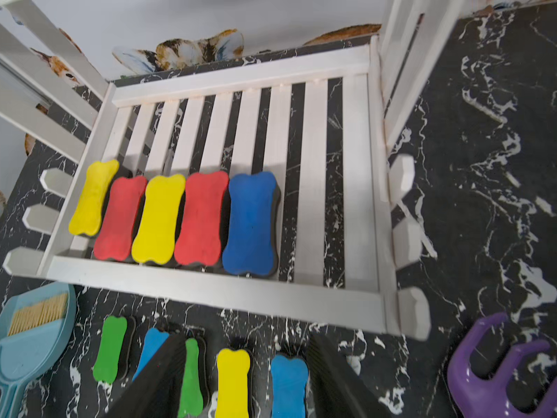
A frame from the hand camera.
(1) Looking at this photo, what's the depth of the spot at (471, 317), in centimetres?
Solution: 25.9
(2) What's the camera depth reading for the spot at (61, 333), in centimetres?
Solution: 29.2
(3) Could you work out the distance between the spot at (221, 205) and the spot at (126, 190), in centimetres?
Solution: 9.3
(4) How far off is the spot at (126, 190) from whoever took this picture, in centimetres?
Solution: 18.9
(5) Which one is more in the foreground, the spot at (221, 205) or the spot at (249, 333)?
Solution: spot at (221, 205)
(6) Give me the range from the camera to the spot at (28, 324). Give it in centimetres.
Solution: 31.1
